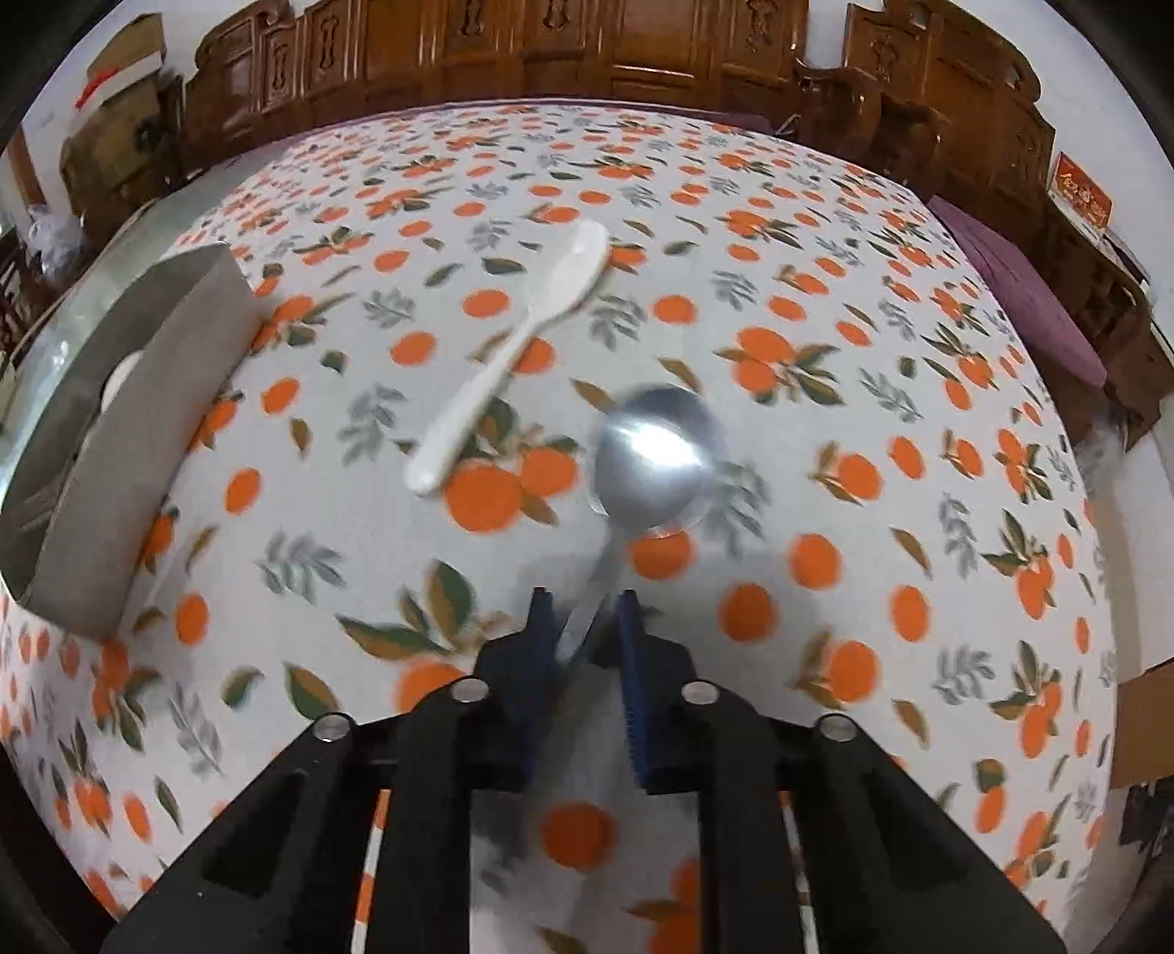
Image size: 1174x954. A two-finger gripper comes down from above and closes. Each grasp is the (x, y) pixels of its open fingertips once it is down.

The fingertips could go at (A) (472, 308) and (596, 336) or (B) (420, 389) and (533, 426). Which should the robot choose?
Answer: B

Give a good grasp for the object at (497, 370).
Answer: [[437, 393], [514, 416]]

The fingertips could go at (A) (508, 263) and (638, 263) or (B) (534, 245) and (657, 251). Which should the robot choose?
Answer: A

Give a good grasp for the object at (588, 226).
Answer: [[509, 260], [637, 267]]

